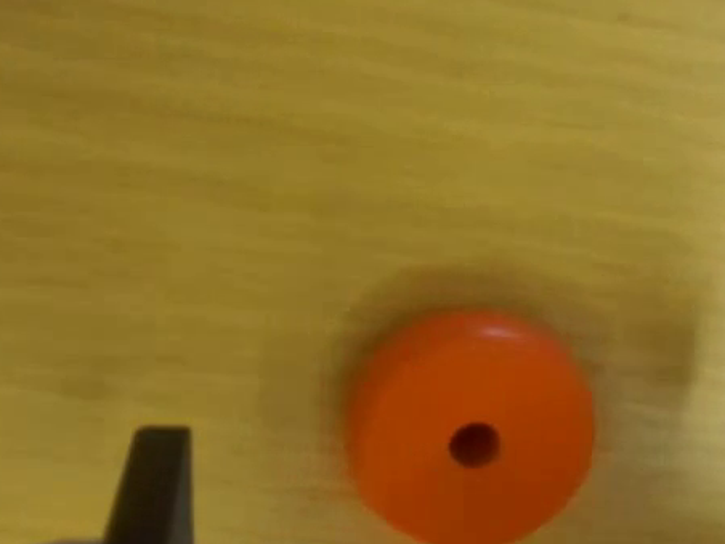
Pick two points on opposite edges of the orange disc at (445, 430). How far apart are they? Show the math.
True span: about 3.6 cm
Edges: (348, 430), (594, 430)
Span in pixels = 594 - 348 = 246 px
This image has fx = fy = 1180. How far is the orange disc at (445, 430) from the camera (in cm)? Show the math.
Depth = focal length * true span / span in pixels = 1180 * 3.6 / 246 = 17.3 cm
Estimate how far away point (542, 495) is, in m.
0.176
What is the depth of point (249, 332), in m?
0.175
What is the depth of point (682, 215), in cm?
17.3
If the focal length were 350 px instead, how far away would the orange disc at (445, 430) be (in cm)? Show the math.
Depth = focal length * true span / span in pixels = 350 * 3.6 / 246 = 5.1 cm
